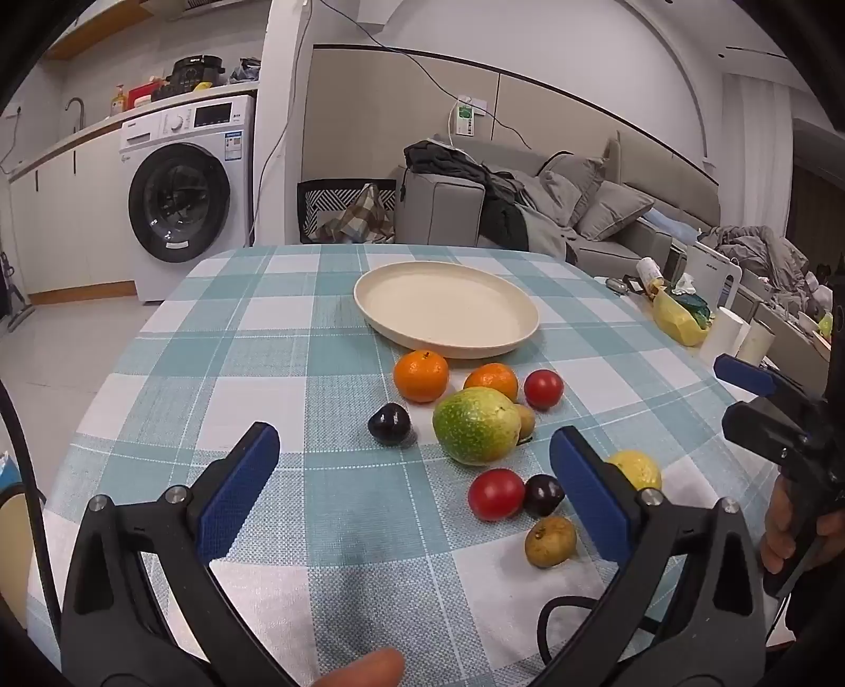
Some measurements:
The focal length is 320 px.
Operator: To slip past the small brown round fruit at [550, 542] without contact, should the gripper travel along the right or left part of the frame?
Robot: Left
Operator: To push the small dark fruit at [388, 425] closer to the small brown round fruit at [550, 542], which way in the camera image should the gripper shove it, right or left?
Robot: Right
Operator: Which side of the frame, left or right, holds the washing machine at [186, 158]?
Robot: Left
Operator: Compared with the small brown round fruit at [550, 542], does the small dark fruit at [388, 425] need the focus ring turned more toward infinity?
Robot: Yes
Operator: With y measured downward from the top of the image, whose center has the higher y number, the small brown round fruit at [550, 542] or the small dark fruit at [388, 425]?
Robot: The small brown round fruit
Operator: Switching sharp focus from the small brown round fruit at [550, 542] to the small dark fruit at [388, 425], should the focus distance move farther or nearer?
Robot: Farther
